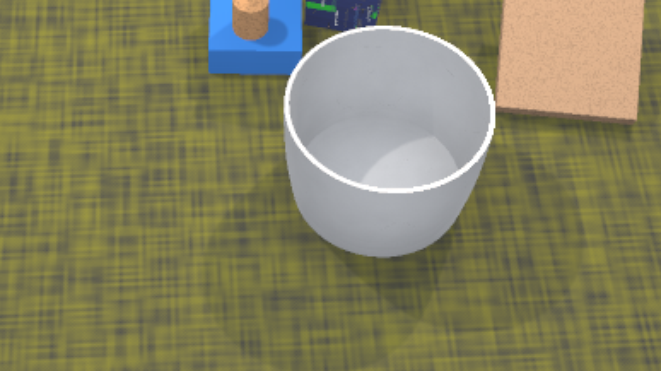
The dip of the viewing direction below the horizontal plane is 55 deg.
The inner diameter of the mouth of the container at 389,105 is 12.9 cm.
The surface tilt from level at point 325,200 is 86 deg.
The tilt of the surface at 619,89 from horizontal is 23 deg.
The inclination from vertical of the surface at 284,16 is 90 deg.
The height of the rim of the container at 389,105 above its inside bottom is 8.4 cm.
